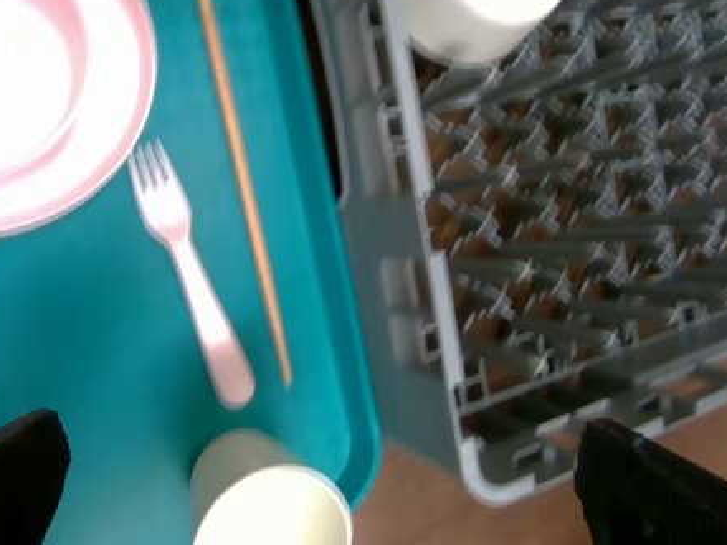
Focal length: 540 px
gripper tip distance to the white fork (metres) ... 0.238
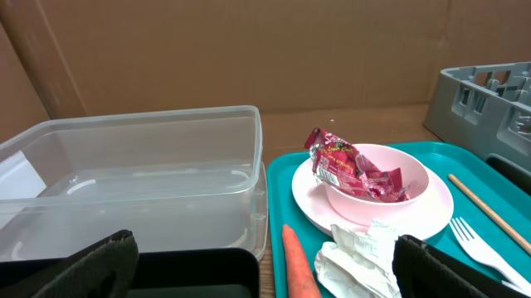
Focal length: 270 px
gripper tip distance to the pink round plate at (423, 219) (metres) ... 0.257
